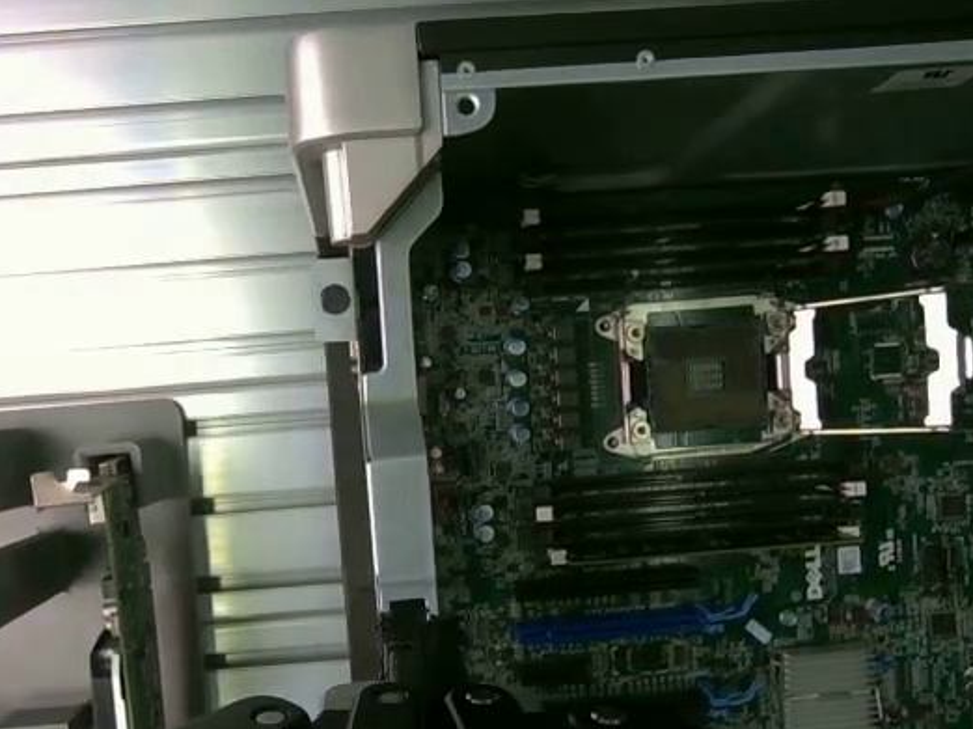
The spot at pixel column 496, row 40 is 168 millimetres above the table.
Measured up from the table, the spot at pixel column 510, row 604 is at 19 millimetres.
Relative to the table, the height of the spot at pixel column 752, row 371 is 22 millimetres.
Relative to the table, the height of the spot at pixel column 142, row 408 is 0 millimetres.
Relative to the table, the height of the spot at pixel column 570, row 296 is 20 millimetres.
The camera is 369 millimetres above the table.
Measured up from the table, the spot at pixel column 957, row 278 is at 20 millimetres.
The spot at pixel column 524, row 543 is 19 millimetres above the table.
